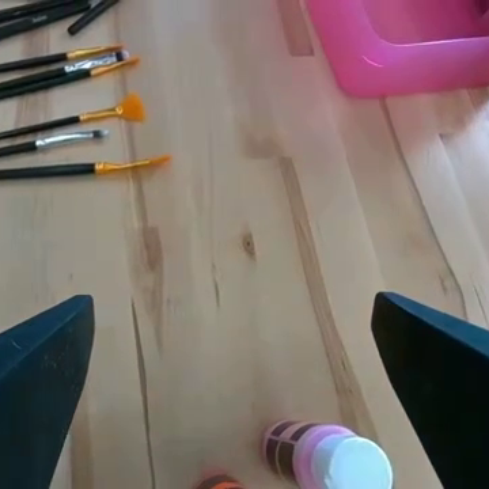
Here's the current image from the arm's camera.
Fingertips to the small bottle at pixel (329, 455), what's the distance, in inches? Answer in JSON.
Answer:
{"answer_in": 4.2}
